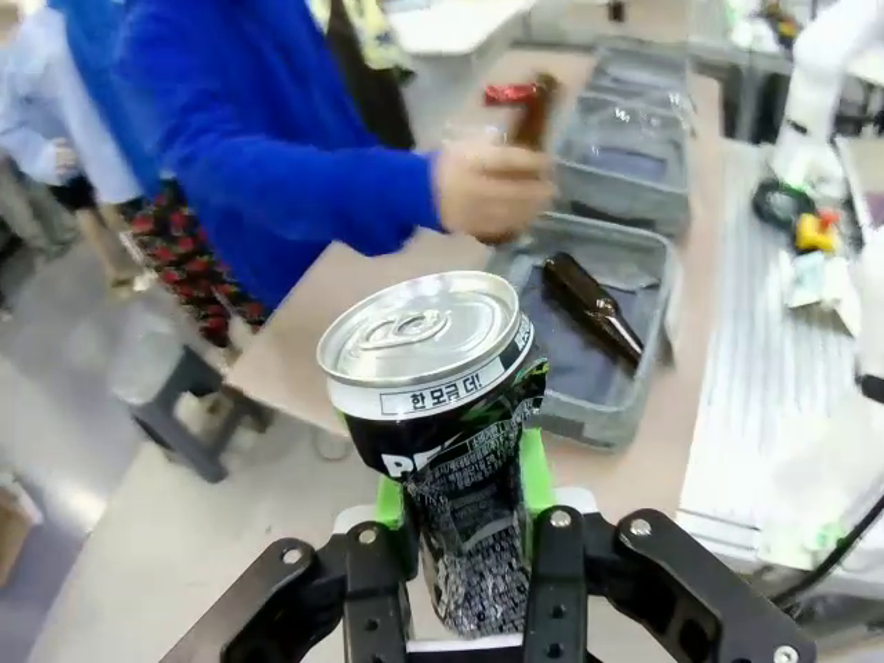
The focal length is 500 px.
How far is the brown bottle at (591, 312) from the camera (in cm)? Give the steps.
Actual span ≈ 5.4 cm
Endpoints: (579, 325), (610, 295)
Span in pixels = √((610 - 579)² + (325 - 295)²) = 43 px
Depth = focal length · actual span / span in pixels = 500 · 5.4 / 43 = 62.8 cm
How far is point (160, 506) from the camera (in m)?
1.277
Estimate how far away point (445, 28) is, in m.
1.502
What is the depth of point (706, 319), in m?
0.608
